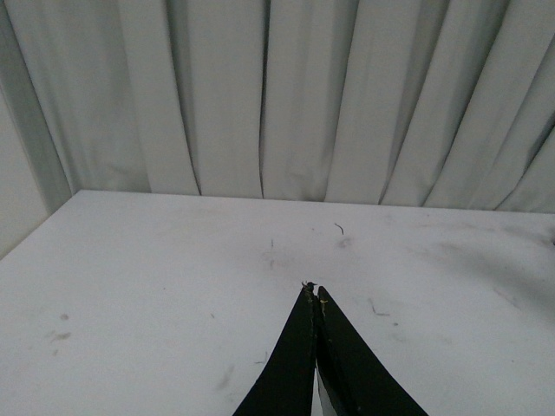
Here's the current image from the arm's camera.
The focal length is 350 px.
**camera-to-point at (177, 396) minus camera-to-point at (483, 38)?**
-0.148 meters

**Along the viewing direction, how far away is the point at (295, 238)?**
0.564 meters

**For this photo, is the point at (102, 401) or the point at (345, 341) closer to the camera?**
The point at (345, 341)

